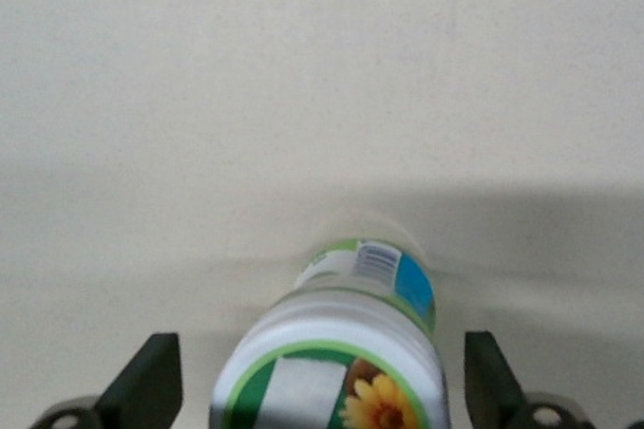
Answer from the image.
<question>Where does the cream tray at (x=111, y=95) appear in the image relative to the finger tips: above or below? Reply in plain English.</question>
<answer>In the image, the cream tray at (x=111, y=95) is above the finger tips.</answer>
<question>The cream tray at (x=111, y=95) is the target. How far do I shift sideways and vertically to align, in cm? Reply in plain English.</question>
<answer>The alignment correction needed for the cream tray in the gripper's frame is 8.3 cm left and 6.8 cm up.</answer>
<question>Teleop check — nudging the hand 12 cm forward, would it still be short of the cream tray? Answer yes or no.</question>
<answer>no</answer>
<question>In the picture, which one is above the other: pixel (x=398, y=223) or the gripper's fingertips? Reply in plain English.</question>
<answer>In the picture, pixel (x=398, y=223) is above the gripper's fingertips.</answer>
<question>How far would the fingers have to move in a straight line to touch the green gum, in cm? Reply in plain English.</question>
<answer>The gap from the gripper tips to the green gum is around 3.7 cm.</answer>
